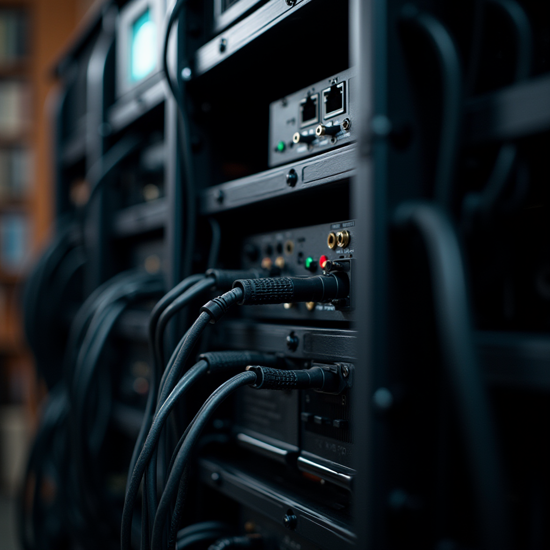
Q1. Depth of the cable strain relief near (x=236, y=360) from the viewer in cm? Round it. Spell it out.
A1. forty-eight centimetres

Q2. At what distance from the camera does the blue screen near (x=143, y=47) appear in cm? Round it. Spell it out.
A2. seventy centimetres

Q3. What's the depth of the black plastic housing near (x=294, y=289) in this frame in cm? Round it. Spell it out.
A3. forty-six centimetres

